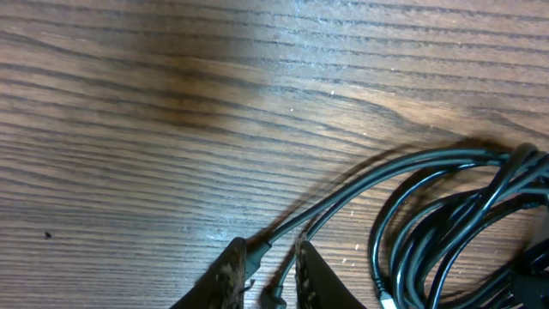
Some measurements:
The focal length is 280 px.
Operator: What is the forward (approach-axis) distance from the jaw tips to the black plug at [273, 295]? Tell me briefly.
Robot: 0.034 m forward.
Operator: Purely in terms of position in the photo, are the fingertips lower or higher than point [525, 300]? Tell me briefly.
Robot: In the photo, the fingertips appear higher than point [525, 300].
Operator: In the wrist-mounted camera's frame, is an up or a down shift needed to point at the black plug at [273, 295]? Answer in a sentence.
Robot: The answer is down.
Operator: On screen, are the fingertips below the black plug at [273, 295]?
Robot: No.
